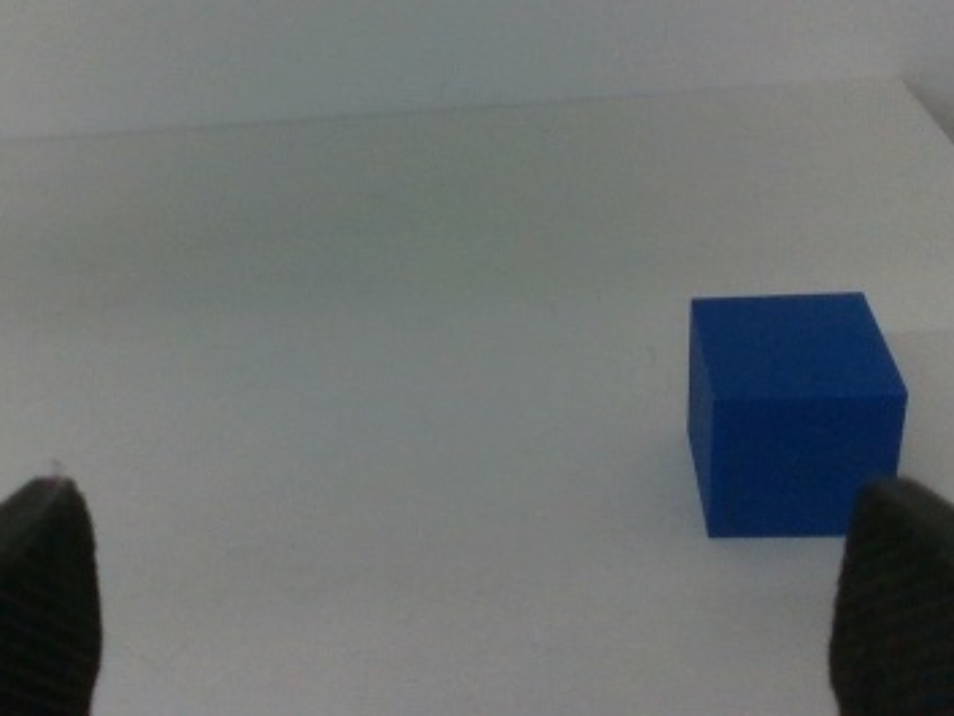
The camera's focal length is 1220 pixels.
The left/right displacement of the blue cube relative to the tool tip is 9.9 centimeters right.
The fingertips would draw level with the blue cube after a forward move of 19.2 centimeters.
